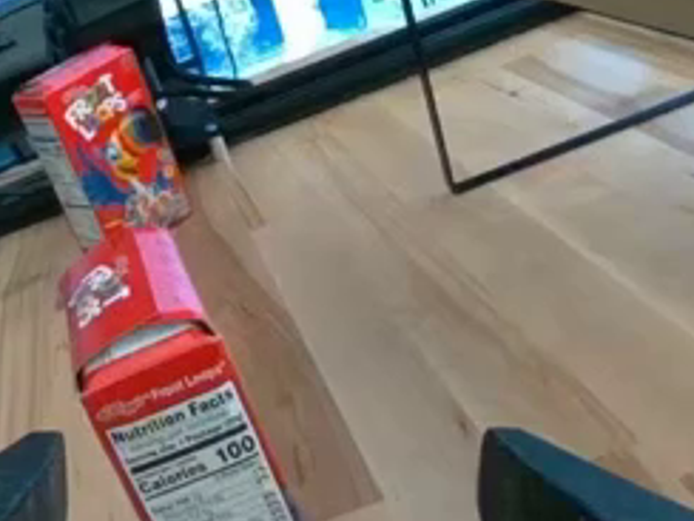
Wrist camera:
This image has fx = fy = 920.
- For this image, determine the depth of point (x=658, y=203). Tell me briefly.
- The range from the camera to point (x=658, y=203) is 0.480 meters.
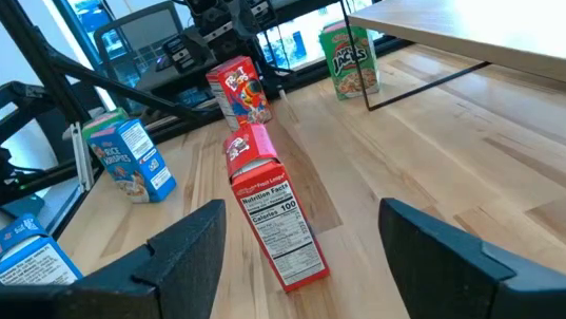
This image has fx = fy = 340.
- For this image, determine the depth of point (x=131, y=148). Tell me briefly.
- The range from the camera to point (x=131, y=148) is 0.465 meters.
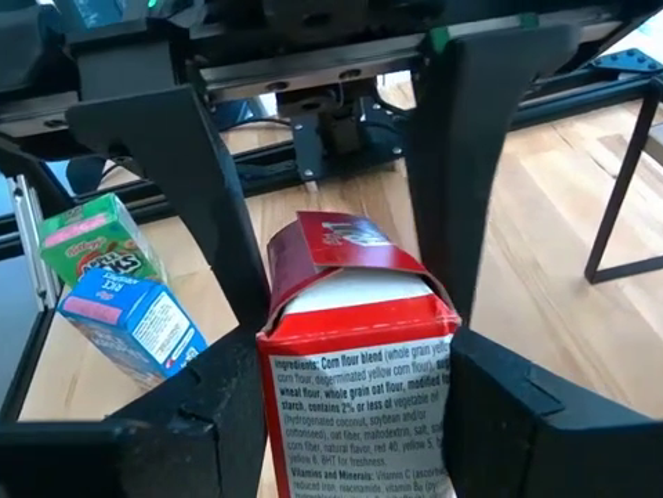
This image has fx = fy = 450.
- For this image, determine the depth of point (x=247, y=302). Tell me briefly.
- The range from the camera to point (x=247, y=302) is 0.112 meters.
